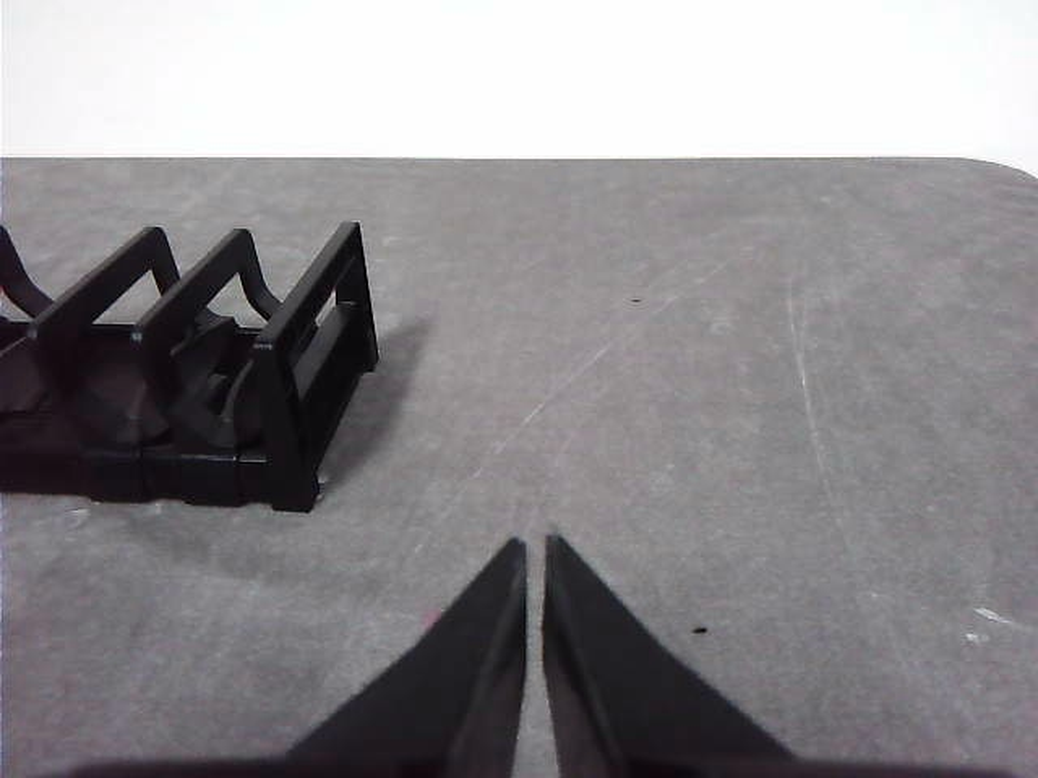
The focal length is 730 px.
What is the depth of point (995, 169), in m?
0.659
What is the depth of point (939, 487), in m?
0.308
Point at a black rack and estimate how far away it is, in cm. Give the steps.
Pixel: (192, 406)
Edges: (188, 271), (188, 501)
Size in the image = 501 - 271 = 230 px
Actual size ≈ 9.4 cm
Depth = focal length × actual size / size in the image = 730 × 9.4 / 230 = 29.8 cm
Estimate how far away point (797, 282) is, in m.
0.467
